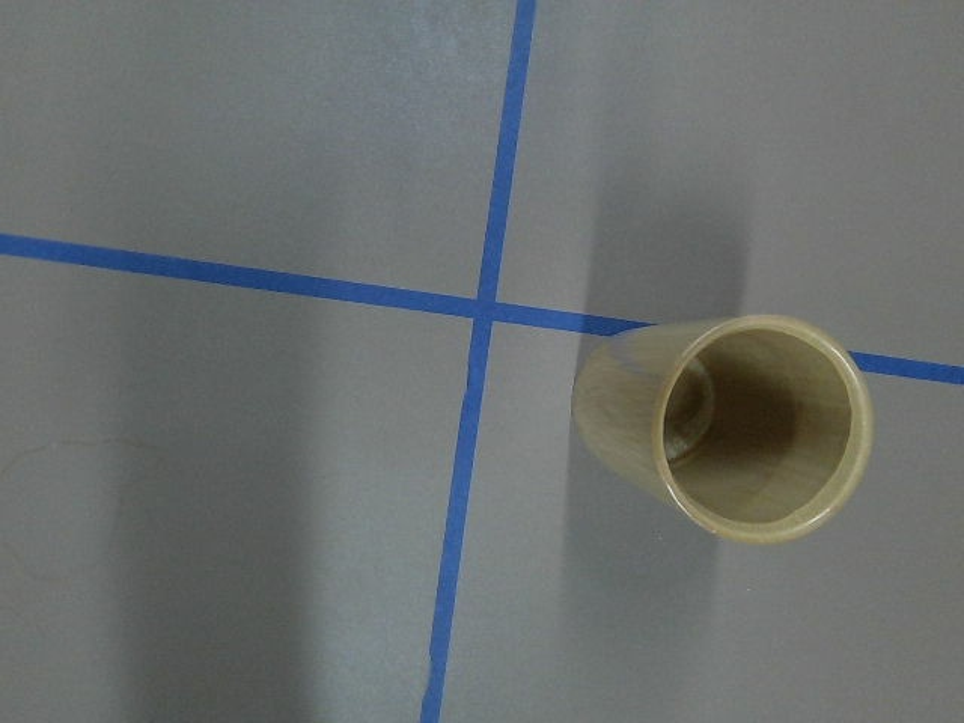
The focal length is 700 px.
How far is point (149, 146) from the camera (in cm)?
35.0
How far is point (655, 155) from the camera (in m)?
0.38
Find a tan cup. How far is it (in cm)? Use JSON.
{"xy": [738, 420], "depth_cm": 35.1}
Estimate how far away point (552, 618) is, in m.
0.38
